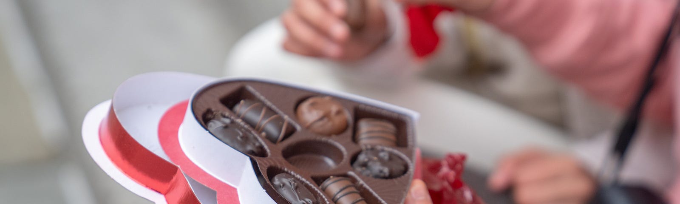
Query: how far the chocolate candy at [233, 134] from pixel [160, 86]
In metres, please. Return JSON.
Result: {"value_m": 0.050}
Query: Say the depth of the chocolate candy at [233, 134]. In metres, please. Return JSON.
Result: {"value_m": 0.358}
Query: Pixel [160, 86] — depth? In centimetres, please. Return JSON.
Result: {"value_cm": 37.3}
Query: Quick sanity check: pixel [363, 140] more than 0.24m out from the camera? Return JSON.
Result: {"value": true}
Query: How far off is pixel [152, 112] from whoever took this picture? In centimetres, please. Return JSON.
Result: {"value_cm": 37.1}
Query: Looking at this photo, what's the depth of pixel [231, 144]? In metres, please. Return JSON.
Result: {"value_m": 0.355}
